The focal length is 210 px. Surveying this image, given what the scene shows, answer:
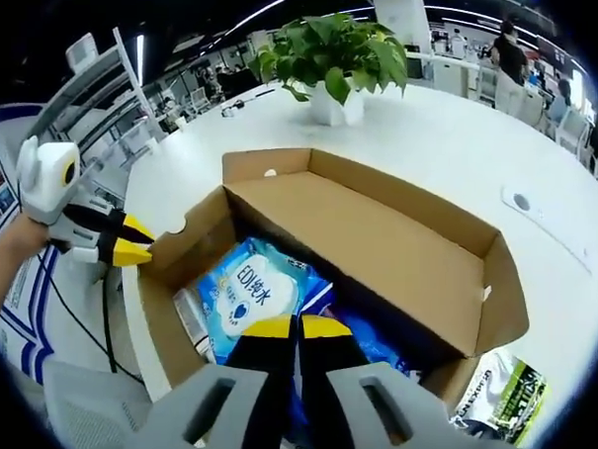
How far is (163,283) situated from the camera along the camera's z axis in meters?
0.22

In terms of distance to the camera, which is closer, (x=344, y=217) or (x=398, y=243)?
(x=398, y=243)

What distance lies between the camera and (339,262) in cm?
13.9

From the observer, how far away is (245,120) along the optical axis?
72.8cm

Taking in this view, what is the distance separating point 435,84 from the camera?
184.7cm

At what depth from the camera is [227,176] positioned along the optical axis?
0.24 m

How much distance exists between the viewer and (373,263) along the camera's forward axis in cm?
14.2

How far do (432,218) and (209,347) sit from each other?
0.28 m

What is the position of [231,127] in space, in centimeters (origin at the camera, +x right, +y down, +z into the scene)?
(-26.1, -37.9, 71.9)

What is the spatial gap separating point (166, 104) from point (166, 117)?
699 millimetres

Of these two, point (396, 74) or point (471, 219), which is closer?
point (471, 219)

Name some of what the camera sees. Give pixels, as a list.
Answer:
- small printed packet (498,395)

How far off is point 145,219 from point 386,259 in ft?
1.82

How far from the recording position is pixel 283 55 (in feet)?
1.13

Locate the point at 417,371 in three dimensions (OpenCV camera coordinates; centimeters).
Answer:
(8.9, 11.0, 10.8)

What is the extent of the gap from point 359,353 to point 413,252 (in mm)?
125

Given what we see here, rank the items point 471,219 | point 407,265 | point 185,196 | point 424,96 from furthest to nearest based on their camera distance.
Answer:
point 424,96
point 185,196
point 471,219
point 407,265

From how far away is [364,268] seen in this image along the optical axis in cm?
13.5
